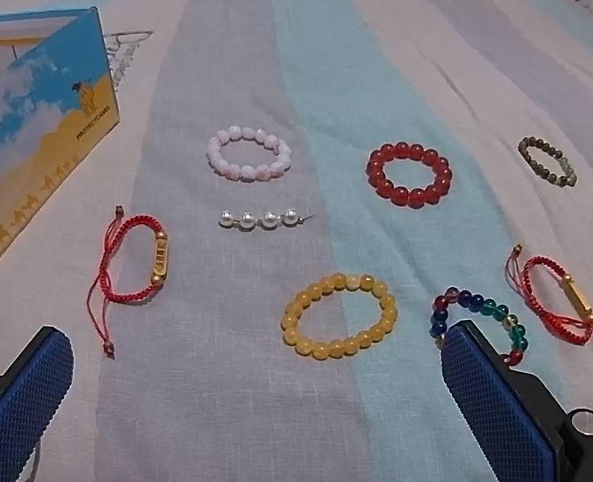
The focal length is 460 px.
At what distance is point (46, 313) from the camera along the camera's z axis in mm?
261

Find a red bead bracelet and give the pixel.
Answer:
(409,172)

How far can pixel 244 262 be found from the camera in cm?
30.7

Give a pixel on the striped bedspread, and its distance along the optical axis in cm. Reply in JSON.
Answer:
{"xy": [261, 463], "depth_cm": 22.0}

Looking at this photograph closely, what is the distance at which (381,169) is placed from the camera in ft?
1.23

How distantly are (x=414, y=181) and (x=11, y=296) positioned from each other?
1.056 ft

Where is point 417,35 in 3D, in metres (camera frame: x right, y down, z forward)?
(0.185, -0.301, 0.616)

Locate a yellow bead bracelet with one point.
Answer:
(340, 315)

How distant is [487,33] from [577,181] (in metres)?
0.39

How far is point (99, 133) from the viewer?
0.38 metres

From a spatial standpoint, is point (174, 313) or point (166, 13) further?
point (166, 13)

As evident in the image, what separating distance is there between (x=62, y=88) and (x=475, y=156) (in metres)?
0.36

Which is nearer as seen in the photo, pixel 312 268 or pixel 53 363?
pixel 53 363

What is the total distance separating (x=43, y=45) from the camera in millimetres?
277

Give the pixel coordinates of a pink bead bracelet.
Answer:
(250, 154)

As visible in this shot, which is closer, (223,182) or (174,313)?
(174,313)

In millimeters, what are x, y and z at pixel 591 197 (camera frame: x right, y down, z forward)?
(280, -35, 367)

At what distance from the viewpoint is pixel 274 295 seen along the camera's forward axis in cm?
29.1

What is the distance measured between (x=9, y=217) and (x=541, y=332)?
0.39 meters

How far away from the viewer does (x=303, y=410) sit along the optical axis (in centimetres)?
24.1

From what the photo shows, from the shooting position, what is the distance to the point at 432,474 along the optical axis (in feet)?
0.72
